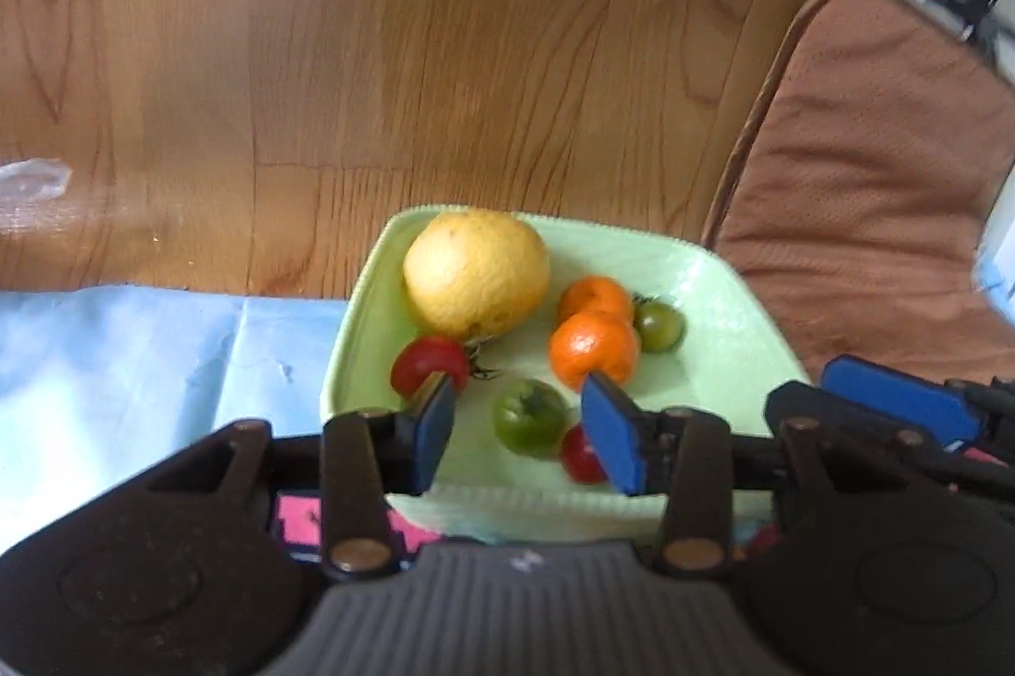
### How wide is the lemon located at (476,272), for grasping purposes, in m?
0.062 m

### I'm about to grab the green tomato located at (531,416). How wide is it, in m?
0.028 m

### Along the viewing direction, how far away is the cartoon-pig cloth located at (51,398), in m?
0.167 m

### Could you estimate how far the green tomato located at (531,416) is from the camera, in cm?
20.4 cm

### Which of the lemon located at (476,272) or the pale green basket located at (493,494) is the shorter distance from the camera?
The pale green basket

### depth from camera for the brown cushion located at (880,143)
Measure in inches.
13.5 in

